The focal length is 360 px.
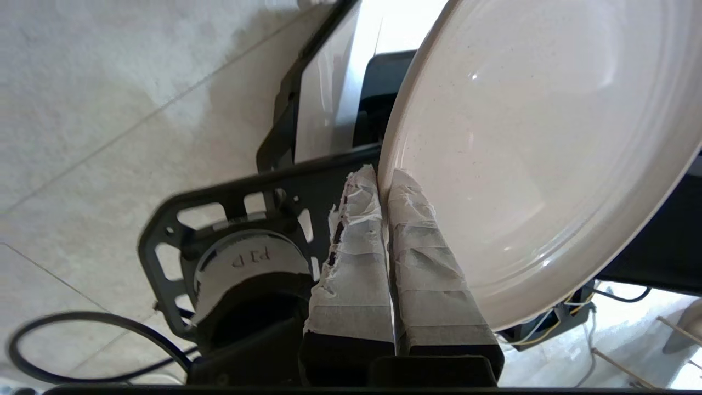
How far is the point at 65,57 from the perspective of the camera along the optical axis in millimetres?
553

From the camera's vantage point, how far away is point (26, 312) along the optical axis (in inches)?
26.53

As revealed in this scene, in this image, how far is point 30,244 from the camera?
0.635m

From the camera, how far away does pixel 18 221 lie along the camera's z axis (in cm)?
61.3

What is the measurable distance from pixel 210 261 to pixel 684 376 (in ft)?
10.831

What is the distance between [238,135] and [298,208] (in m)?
0.467

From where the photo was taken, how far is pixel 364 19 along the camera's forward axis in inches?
18.19

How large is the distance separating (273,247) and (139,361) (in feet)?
2.646

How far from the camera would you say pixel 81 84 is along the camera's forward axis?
0.577 meters

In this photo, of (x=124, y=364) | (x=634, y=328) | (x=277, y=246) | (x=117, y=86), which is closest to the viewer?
(x=277, y=246)

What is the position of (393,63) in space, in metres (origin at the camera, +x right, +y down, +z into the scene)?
(0.059, -0.194, 0.505)

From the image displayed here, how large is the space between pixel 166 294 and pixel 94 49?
0.494m

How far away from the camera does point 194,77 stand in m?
0.640

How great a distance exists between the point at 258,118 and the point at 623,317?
6.398ft

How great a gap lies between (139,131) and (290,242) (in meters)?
0.518

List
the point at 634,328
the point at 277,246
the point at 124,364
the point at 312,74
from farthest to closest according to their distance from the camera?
the point at 634,328 > the point at 124,364 > the point at 312,74 > the point at 277,246

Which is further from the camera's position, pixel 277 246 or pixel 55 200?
pixel 55 200

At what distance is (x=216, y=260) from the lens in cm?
25.3

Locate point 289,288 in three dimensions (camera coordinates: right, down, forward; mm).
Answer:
(-40, 56, 230)

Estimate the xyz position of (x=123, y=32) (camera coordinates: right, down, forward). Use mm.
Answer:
(-367, -271, 568)

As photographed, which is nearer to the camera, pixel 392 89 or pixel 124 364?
pixel 392 89

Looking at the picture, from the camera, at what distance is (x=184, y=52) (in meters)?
0.616

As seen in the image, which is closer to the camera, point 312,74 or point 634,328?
point 312,74
